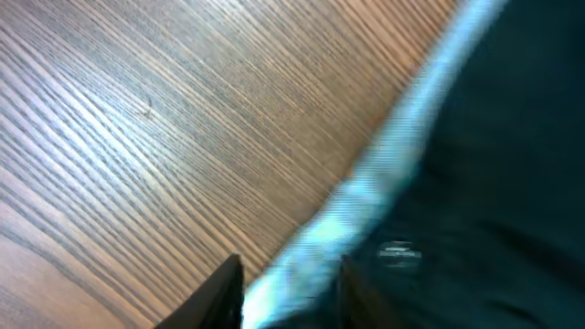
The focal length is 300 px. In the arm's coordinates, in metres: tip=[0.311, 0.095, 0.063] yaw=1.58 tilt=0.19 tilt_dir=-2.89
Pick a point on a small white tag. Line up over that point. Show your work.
Small white tag: pixel (395, 254)
Where the gripper would land: (297, 189)
Offset right in the image ≈ 0.059 m
Offset up in the image ≈ -0.039 m
Image right, in the arm's axes = (cos(yaw), sin(yaw)) = (cos(1.58), sin(1.58)) = (-0.009, 1.000)
Image up, in the arm's axes = (-sin(yaw), cos(yaw)) = (-1.000, -0.009)
Move = offset right · image right + offset up · image up = 0.059 · (-0.009, 1.000) + (-0.039) · (-1.000, -0.009) = (0.038, 0.059) m
New position = tip + move = (0.311, 0.095) + (0.038, 0.059) = (0.349, 0.154) m
Distance to move = √(0.038² + 0.059²) = 0.070 m
Lined up to begin with (within 0.02 m)? 0.070 ≥ 0.02, so no
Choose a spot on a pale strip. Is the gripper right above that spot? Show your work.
Pale strip: pixel (384, 174)
Where the gripper would land: (297, 189)
Offset right in the image ≈ 0.047 m
Offset up in the image ≈ 0.011 m
Image right, in the arm's axes = (cos(yaw), sin(yaw)) = (cos(1.58), sin(1.58)) = (-0.009, 1.000)
Image up, in the arm's axes = (-sin(yaw), cos(yaw)) = (-1.000, -0.009)
Move = offset right · image right + offset up · image up = 0.047 · (-0.009, 1.000) + 0.011 · (-1.000, -0.009) = (-0.011, 0.047) m
New position = tip + move = (0.311, 0.095) + (-0.011, 0.047) = (0.300, 0.142) m
Distance to move = √((-0.011)² + 0.047²) = 0.048 m
Lined up (within 0.02 m)? 0.048 ≥ 0.02, so no
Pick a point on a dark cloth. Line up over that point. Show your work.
Dark cloth: pixel (512, 184)
Where the gripper would land: (297, 189)
Offset right in the image ≈ 0.116 m
Offset up in the image ≈ 0.007 m
Image right, in the arm's axes = (cos(yaw), sin(yaw)) = (cos(1.58), sin(1.58)) = (-0.009, 1.000)
Image up, in the arm's axes = (-sin(yaw), cos(yaw)) = (-1.000, -0.009)
Move = offset right · image right + offset up · image up = 0.116 · (-0.009, 1.000) + 0.007 · (-1.000, -0.009) = (-0.008, 0.116) m
New position = tip + move = (0.311, 0.095) + (-0.008, 0.116) = (0.303, 0.211) m
Distance to move = √((-0.008)² + 0.116²) = 0.116 m
Lined up to begin with (within 0.02 m)? 0.116 ≥ 0.02, so no
